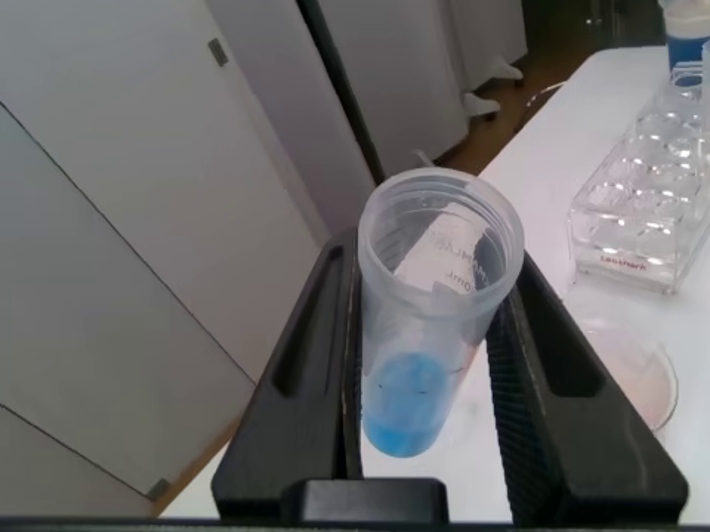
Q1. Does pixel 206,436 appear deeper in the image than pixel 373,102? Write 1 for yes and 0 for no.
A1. 0

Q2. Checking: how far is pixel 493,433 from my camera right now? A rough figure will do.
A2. 14 inches

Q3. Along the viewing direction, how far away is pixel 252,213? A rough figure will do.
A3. 41 inches

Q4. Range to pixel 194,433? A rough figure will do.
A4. 53 inches

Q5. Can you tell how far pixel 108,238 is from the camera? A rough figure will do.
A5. 42 inches

